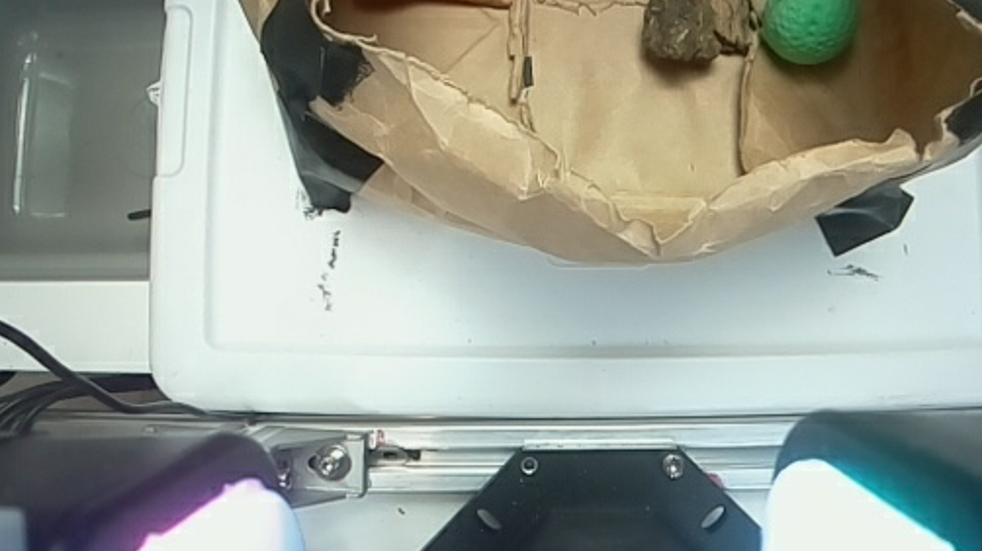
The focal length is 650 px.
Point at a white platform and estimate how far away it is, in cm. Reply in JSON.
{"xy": [501, 313], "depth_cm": 29.0}
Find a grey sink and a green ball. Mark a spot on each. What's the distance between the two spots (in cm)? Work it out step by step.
Grey sink: pixel (34, 120), depth ≈ 34.0 cm
Green ball: pixel (810, 18), depth ≈ 25.8 cm
Offset in the image plane ≈ 38.6 cm
Depth offset = 34.0 - 25.8 = 8.2 cm
Distance = sqrt(offset in the image plane^2 + depth offset^2) = sqrt(38.6^2 + 8.2^2) = 39.5 cm
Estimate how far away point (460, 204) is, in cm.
19.8
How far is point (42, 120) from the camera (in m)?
0.34
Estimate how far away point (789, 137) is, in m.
0.28
